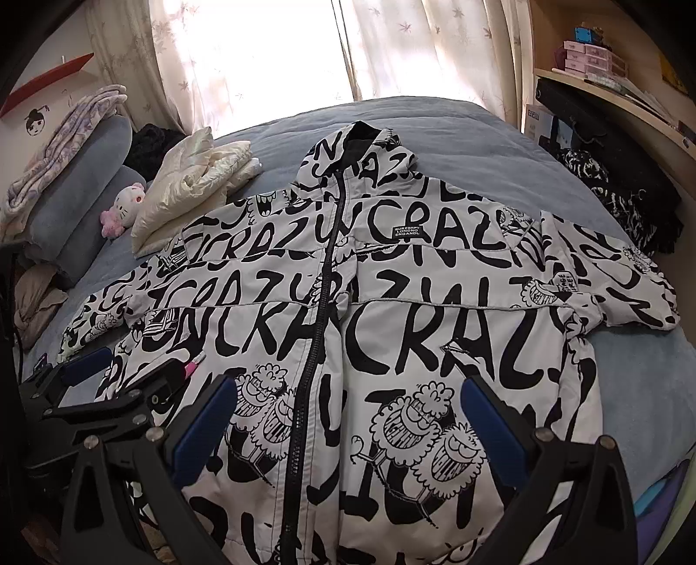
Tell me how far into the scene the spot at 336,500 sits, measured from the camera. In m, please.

0.150 meters.

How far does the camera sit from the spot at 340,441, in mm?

185 millimeters.

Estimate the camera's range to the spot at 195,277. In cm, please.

38.6 centimeters.

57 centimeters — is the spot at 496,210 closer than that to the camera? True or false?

True.

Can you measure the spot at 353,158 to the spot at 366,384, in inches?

18.3 inches.

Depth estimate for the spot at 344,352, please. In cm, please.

24.7 centimeters.

